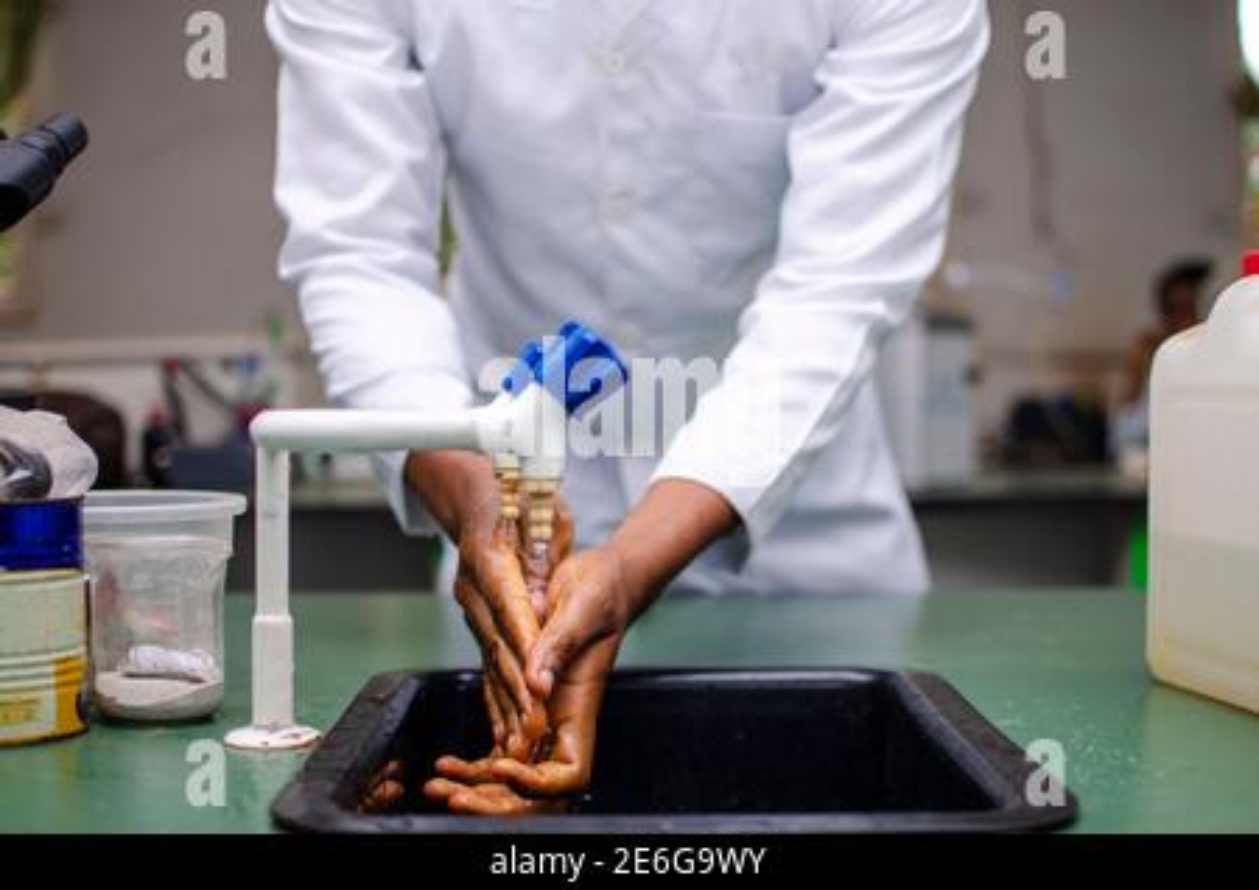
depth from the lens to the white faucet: 1.14 metres
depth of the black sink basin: 1.34 metres
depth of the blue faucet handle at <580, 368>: 1.19 metres
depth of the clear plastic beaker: 1.23 metres
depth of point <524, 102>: 1.69 metres
